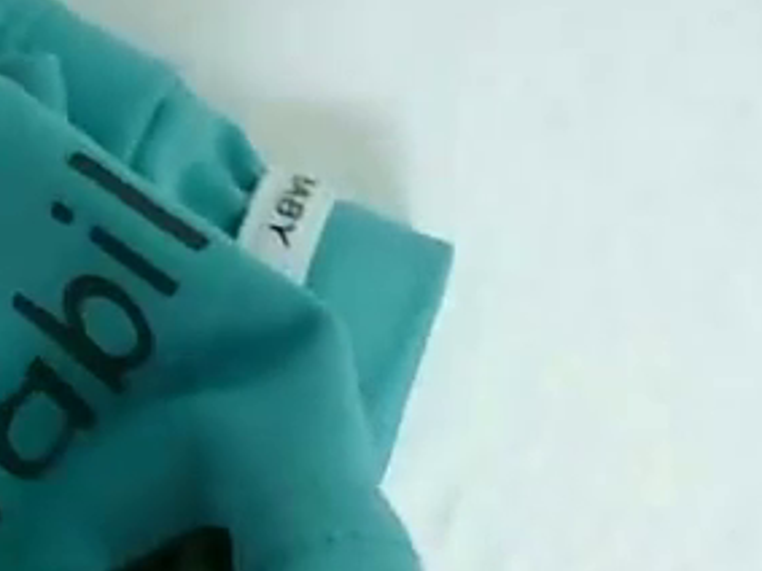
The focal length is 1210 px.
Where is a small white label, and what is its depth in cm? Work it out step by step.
Pixel: (289, 216)
Edges: (247, 208), (320, 236)
Span in the image = √((320 − 247)² + (236 − 208)²) = 78 px
Actual span ≈ 1.0 cm
Depth = focal length × actual span ÷ span in the image = 1210 × 1.0 ÷ 78 = 15.5 cm
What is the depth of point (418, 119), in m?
0.17
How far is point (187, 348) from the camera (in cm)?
15.1
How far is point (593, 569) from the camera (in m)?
0.19
